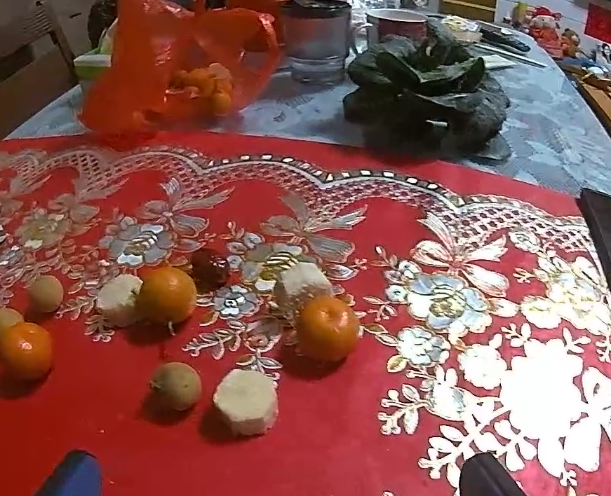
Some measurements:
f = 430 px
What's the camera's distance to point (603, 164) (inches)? That's 16.3 inches.
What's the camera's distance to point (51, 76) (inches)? That's 35.8 inches.
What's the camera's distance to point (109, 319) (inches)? That's 9.4 inches.
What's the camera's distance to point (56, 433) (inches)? That's 7.5 inches.
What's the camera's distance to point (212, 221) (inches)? That's 12.5 inches.
